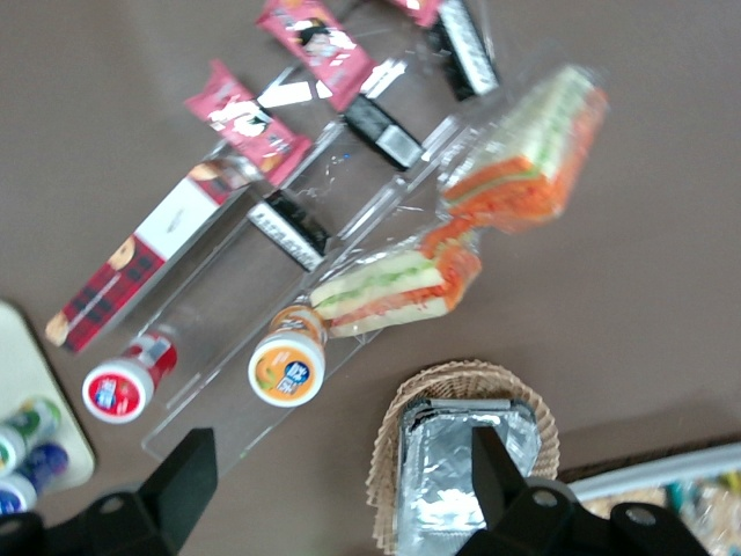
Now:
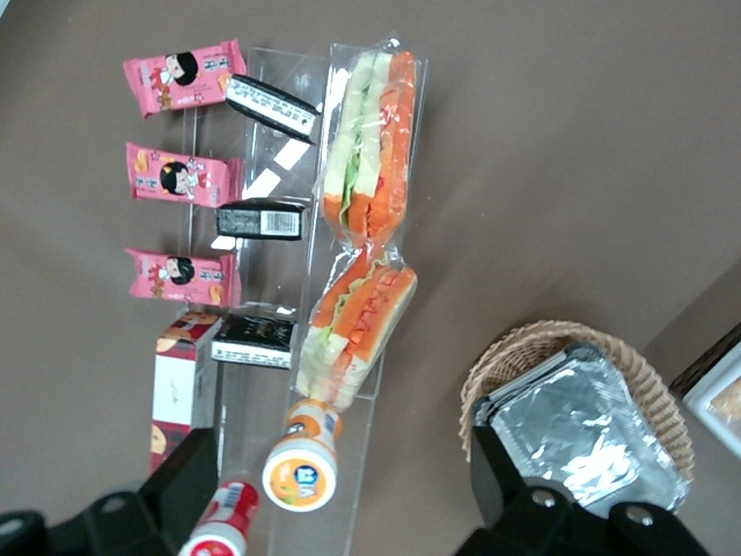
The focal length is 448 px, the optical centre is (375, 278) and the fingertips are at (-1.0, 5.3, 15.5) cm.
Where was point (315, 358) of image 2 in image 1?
[387, 278]
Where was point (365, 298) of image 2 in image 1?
[451, 257]
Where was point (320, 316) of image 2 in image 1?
[427, 248]
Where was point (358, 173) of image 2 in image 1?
[549, 158]
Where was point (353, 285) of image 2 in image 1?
[448, 241]
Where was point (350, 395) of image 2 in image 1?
[371, 328]
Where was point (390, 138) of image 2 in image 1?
[574, 148]
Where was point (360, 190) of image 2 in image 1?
[546, 172]
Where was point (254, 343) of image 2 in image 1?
[295, 229]
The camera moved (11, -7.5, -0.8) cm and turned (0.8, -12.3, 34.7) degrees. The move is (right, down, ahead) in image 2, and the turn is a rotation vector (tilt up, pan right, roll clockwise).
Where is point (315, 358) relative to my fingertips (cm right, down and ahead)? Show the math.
Match in image 1: (387, 278)
Lens distortion: small
With the camera's turn undone = (387, 278) rotated by (-0.8, 12.3, -34.7) degrees = (479, 248)
Disparity in x = 479 − 315 = 164 px
Pixels from centre = 479 − 375 = 104 px
Depth = (focal length × move right − pixels from centre × move ahead) ÷ disparity = (448 × 11 − 104 × (-0.8)) ÷ 164 = (4928 − (-83.2)) ÷ 164 = 5011.2 ÷ 164 = 30.6 cm
Right of the camera = (x − centre x) × depth ÷ focal length = (315 − 375) × 30.6 ÷ 448 = -4.1 cm
Down from the camera = (y − centre y) × depth ÷ focal length = (358 − 278) × 30.6 ÷ 448 = 5.5 cm
From the fingertips = (right, down, depth) − fingertips = (-4.1, 5.5, 30.6) − (-1.0, 5.3, 15.5) = (-3.1, 0.2, 15.1) cm
Between the fingers? no
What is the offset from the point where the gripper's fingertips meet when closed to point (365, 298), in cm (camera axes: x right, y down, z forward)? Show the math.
Match in image 1: (451, 257)
Lens distortion: small
With the camera's turn undone = (451, 257) rotated by (-0.8, 12.3, -34.7) degrees = (523, 191)
Disparity in x = 523 − 365 = 158 px
Pixels from centre = 523 − 375 = 148 px
Depth = (focal length × move right − pixels from centre × move ahead) ÷ disparity = (448 × 11 − 148 × (-0.8)) ÷ 158 = (4928 − (-118.4)) ÷ 158 = 5046.4 ÷ 158 = 31.9 cm
Right of the camera = (x − centre x) × depth ÷ focal length = (365 − 375) × 31.9 ÷ 448 = -0.7 cm
Down from the camera = (y − centre y) × depth ÷ focal length = (298 − 278) × 31.9 ÷ 448 = 1.4 cm
From the fingertips = (right, down, depth) − fingertips = (-0.7, 1.4, 31.9) − (-1.0, 5.3, 15.5) = (0.3, -3.9, 16.4) cm
Between the fingers? no
